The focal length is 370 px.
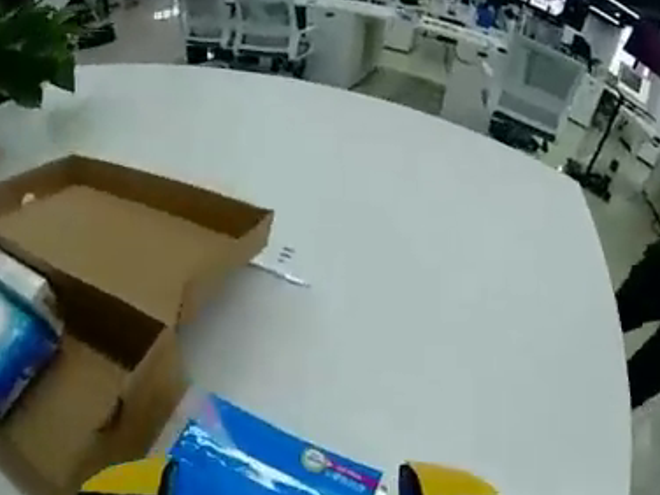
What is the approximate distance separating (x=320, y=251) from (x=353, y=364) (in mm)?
148

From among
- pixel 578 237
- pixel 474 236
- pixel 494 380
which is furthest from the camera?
pixel 578 237

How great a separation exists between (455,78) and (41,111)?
2.712m

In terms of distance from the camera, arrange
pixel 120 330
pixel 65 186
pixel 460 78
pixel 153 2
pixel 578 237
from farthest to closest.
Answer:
pixel 153 2 > pixel 460 78 > pixel 578 237 > pixel 65 186 > pixel 120 330

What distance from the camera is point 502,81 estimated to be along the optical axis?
1827 millimetres

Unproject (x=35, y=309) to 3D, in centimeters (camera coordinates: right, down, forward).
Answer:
(-26.8, 4.9, 25.8)

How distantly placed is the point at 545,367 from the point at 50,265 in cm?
52.0

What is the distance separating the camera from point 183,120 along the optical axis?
667 millimetres

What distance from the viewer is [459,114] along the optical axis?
2687 millimetres

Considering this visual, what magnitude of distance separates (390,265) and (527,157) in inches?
23.25

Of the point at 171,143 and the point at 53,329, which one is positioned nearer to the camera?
the point at 53,329

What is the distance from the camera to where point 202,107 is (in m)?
0.716

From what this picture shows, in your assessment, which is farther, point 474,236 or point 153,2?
point 153,2

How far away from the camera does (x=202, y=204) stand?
369 millimetres

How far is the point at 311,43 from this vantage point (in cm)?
272.0

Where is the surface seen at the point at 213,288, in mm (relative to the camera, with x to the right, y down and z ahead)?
(-89, 31, 271)

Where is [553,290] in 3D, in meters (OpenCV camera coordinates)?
(0.322, 0.048, 0.458)

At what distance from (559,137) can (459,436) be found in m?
2.193

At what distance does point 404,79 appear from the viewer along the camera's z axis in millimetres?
3638

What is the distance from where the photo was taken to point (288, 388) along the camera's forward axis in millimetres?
305

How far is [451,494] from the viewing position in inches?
2.99

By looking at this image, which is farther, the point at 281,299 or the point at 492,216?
the point at 492,216

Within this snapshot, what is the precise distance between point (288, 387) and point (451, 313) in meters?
0.202
